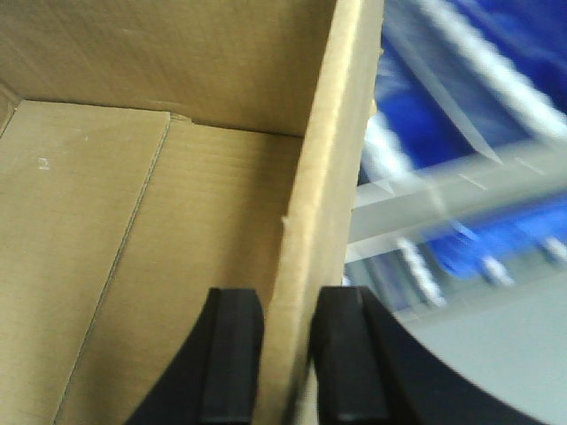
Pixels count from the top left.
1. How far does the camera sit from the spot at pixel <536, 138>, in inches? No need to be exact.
15 in
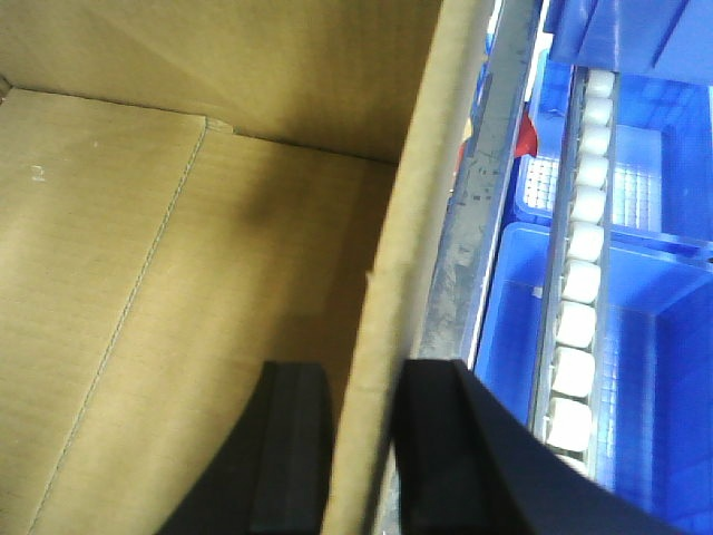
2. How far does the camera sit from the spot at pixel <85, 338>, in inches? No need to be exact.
11 in
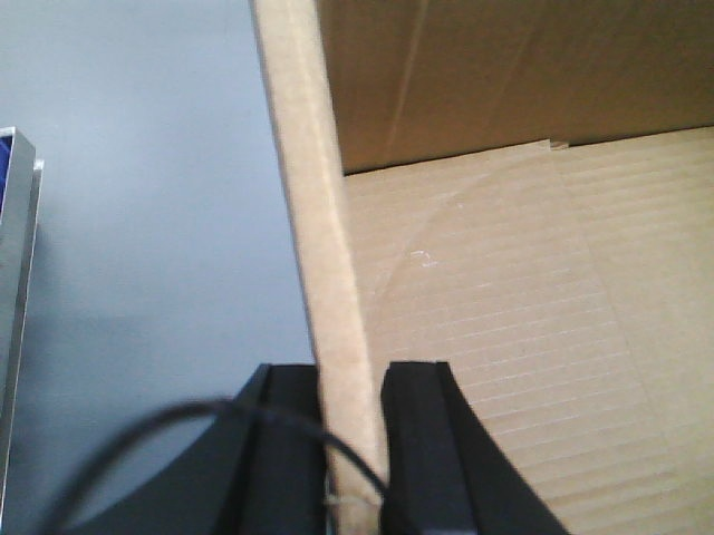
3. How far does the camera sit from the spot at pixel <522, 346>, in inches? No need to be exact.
12 in
